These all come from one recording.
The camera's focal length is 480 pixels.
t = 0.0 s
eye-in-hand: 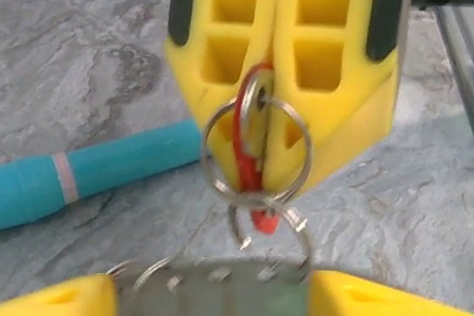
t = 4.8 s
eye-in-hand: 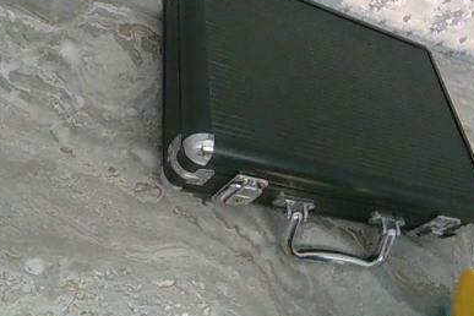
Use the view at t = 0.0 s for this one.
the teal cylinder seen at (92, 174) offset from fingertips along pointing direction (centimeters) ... 21.9
